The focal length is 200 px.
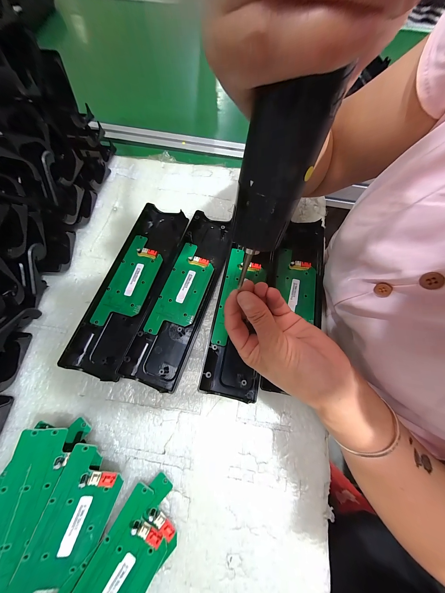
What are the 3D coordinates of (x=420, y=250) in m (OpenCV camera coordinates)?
(0.138, -0.032, 0.136)

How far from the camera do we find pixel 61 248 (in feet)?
0.92

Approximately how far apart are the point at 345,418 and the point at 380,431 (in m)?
0.03

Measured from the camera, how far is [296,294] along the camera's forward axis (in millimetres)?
264

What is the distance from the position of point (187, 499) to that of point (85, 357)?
19.0 centimetres

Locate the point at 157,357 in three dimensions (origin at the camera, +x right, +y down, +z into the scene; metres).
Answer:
(-0.080, 0.075, 0.241)

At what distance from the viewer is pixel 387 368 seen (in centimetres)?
15.6

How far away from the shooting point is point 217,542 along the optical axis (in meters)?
0.19

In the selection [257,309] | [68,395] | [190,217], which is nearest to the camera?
[257,309]

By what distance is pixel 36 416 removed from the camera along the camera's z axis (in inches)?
8.67

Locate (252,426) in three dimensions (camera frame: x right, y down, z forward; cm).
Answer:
(3.5, 14.7, 22.2)

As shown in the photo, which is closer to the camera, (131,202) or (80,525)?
(80,525)

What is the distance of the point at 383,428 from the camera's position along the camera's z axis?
0.16 m

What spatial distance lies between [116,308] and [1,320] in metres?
0.11

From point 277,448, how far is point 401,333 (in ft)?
0.56

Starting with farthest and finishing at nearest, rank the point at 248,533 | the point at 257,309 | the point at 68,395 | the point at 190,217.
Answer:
the point at 190,217, the point at 68,395, the point at 248,533, the point at 257,309

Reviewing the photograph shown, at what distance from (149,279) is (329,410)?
0.25m

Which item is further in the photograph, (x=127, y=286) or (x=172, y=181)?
(x=172, y=181)

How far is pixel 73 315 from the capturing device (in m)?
0.26

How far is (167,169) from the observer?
0.36 meters

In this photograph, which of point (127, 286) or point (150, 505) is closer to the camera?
point (150, 505)

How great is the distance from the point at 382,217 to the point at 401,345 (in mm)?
102

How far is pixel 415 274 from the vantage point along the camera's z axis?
13.1 centimetres
